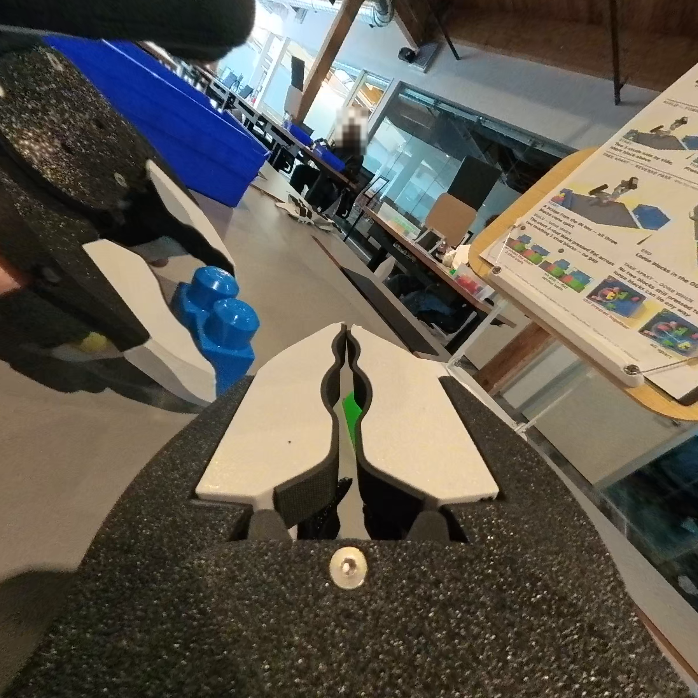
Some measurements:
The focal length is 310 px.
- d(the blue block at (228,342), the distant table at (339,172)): 370.1 cm
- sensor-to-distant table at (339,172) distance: 336.0 cm
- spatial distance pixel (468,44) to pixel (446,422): 621.4 cm
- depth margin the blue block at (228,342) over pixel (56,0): 8.7 cm
